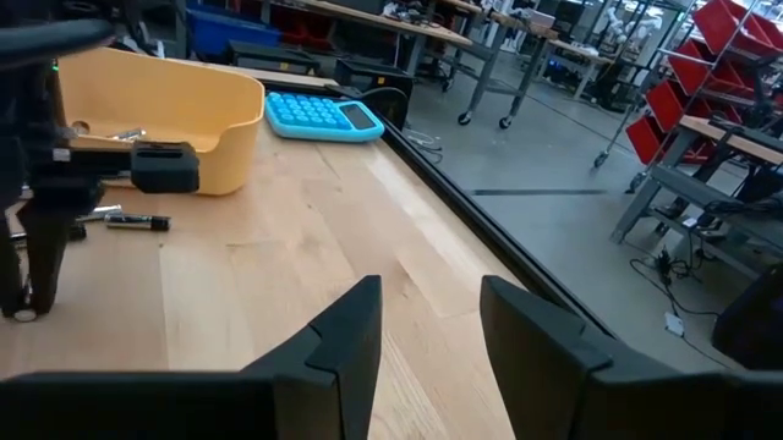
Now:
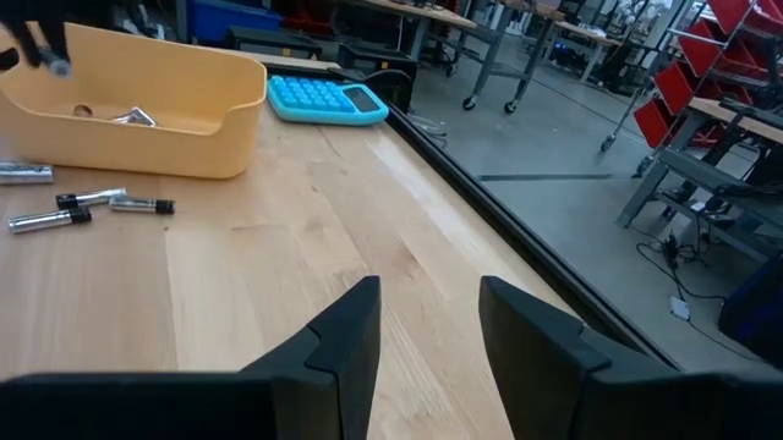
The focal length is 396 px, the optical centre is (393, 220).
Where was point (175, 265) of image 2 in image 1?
[170, 282]
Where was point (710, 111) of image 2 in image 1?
[700, 129]
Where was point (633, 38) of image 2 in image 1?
[624, 56]
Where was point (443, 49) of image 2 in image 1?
[439, 65]
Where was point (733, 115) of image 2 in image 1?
[722, 133]
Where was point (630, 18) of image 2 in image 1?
[622, 38]
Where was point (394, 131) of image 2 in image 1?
[389, 148]
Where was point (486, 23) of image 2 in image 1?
[481, 41]
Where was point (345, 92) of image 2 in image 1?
[342, 109]
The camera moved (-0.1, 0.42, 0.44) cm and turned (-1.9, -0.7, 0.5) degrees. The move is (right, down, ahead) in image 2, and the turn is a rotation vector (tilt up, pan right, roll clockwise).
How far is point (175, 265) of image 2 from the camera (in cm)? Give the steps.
Match in image 1: (170, 282)
Lens distortion: small
Corrected for the turn = (170, 282) rotated by (1.9, 0.7, -0.5) degrees = (178, 270)
Parallax in y = 270 − 265 = 5 px, too small to triangulate
Depth ≈ 27.1 cm
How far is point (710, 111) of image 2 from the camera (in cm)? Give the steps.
Match in image 1: (700, 129)
Lens distortion: small
Corrected for the turn = (700, 129) rotated by (1.9, 0.7, -0.5) degrees = (710, 111)
Parallax in x = 710 − 710 = 0 px, too small to triangulate
Depth ≈ 215.8 cm
